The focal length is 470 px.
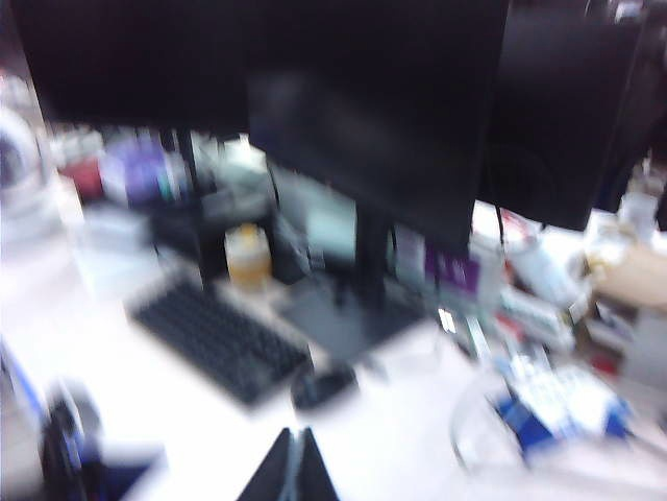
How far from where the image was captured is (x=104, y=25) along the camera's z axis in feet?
3.073

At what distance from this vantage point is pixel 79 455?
455 millimetres

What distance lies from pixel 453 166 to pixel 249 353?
443mm

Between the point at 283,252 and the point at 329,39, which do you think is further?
the point at 283,252

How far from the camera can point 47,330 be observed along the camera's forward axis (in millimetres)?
886

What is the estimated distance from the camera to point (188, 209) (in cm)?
103.3

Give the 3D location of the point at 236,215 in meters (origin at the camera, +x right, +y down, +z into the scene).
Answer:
(-0.220, -0.071, 1.008)

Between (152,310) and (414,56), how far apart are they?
2.090 ft

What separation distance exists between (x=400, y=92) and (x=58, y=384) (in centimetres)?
68.8

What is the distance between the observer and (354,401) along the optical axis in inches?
28.64

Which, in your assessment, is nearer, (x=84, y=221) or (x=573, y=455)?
(x=573, y=455)

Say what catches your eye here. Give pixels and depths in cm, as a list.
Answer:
- table [406, 450]: 65.1 cm

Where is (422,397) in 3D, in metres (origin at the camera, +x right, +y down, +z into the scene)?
(0.128, 0.228, 0.733)

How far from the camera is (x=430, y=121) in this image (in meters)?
0.569

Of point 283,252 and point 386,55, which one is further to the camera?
point 283,252

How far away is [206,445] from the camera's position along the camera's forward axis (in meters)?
0.662

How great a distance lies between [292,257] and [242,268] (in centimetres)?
20.4

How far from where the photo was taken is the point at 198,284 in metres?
0.945
